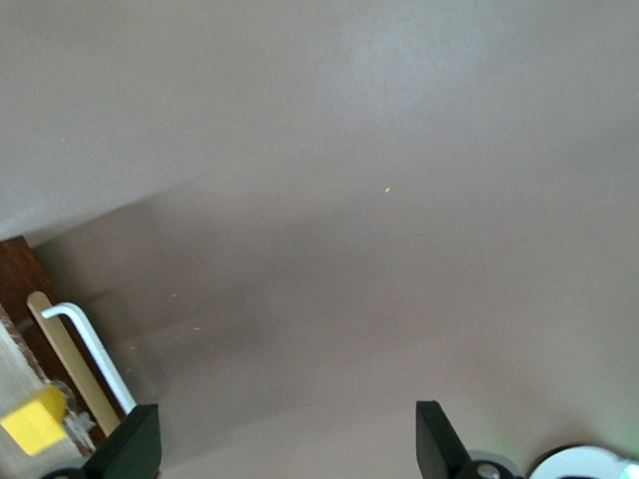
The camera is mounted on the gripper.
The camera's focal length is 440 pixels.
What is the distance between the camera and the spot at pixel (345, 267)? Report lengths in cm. 56.7
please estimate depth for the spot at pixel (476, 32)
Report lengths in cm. 50.0
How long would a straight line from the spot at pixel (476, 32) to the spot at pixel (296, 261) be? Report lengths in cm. 34.4
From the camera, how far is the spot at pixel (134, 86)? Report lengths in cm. 51.7
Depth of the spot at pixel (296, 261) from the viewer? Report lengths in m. 0.566
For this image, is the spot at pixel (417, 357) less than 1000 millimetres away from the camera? Yes.
